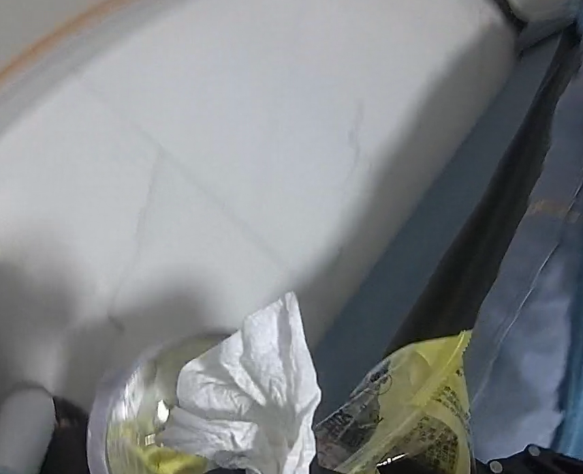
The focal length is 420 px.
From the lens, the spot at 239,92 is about 684 mm away.
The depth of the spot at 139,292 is 541 mm.
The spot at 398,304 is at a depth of 511 mm.
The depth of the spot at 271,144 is 685 mm.
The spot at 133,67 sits 614 mm from the camera.
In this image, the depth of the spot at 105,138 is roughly 569 mm.
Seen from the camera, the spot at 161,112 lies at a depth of 617 mm.
